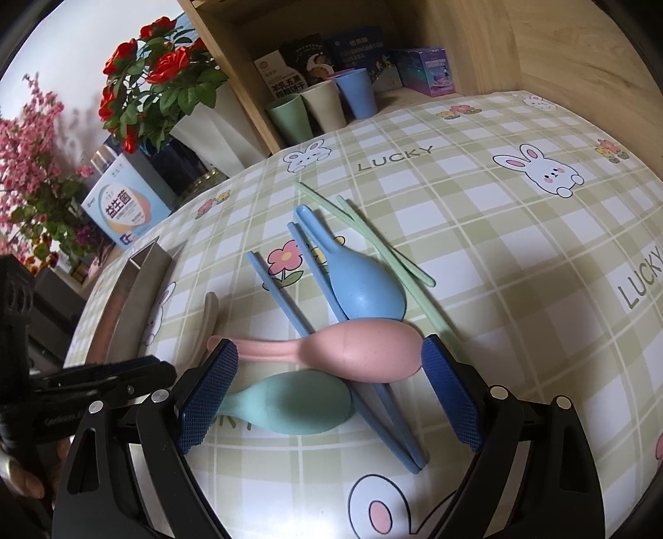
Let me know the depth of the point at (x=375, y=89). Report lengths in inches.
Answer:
About 21.8 inches
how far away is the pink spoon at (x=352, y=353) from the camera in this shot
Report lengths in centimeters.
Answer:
About 12.6 centimeters
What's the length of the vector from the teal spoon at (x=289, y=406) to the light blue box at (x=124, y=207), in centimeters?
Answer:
About 74.1 centimeters
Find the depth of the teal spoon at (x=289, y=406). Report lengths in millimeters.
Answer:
About 113 millimeters
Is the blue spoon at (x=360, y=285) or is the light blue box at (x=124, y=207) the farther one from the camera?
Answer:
The light blue box
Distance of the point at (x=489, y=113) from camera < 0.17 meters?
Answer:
No
